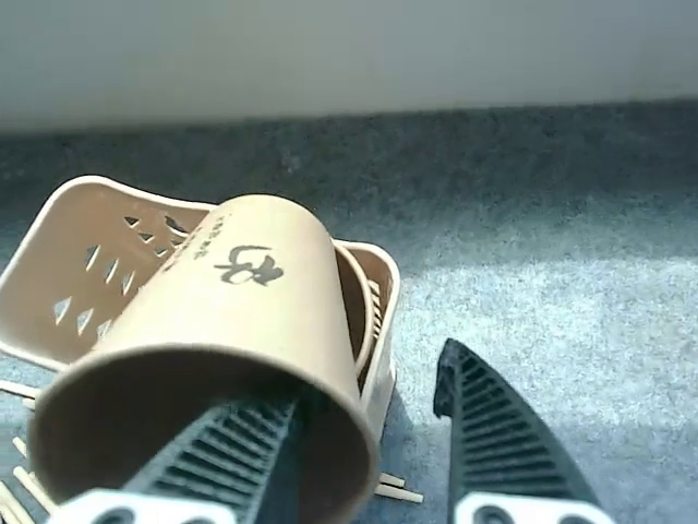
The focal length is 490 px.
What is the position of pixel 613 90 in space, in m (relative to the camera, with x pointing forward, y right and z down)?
(0.392, 0.200, -0.137)

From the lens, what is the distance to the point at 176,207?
0.206 metres

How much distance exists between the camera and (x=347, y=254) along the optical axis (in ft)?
0.582

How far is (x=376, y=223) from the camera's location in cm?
37.0

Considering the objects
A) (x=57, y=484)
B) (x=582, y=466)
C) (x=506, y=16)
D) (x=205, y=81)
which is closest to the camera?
(x=57, y=484)

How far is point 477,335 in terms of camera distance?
0.330 m

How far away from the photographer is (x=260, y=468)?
0.086 meters

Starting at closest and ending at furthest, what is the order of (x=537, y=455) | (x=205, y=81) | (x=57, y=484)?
(x=537, y=455) → (x=57, y=484) → (x=205, y=81)

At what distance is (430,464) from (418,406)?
0.034 metres

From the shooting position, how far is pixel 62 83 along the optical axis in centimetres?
37.5

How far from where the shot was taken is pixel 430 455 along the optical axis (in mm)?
300

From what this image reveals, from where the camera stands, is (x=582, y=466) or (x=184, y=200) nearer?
(x=582, y=466)

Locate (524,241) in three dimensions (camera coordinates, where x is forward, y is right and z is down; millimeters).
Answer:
(357, 118, -15)

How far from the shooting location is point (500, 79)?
0.380 meters

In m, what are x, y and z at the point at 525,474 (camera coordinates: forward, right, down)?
(0.084, 0.028, 0.036)

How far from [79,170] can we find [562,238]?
1.259 ft

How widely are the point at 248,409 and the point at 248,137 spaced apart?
34.7 cm

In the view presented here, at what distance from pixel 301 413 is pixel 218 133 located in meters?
0.354

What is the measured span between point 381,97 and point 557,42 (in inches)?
5.26

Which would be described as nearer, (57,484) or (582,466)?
(57,484)

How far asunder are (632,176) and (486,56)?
0.143m

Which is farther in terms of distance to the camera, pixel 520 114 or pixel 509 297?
pixel 520 114

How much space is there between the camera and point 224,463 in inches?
3.37
